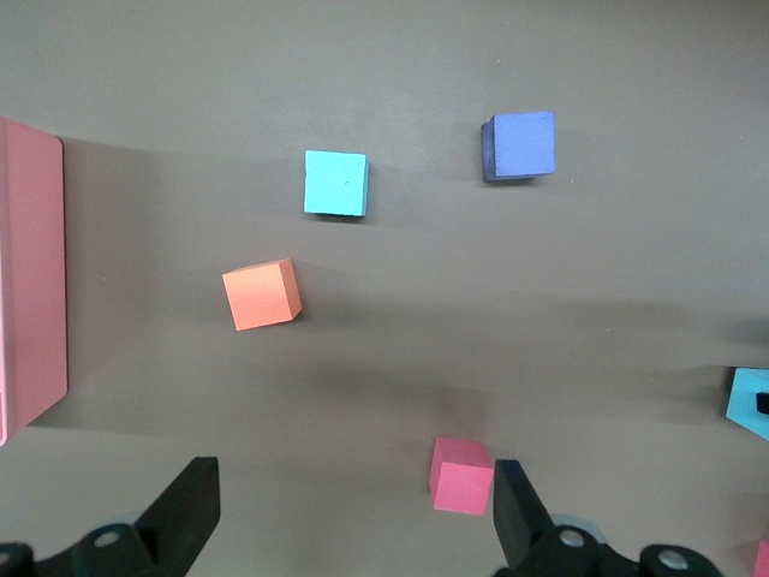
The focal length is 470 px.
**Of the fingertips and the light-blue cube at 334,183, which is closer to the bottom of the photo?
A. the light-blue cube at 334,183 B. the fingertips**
B. the fingertips

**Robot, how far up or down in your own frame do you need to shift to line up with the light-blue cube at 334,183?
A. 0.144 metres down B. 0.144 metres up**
B. 0.144 metres up

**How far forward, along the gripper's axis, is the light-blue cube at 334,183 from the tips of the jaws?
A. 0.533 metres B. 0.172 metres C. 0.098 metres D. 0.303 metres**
D. 0.303 metres

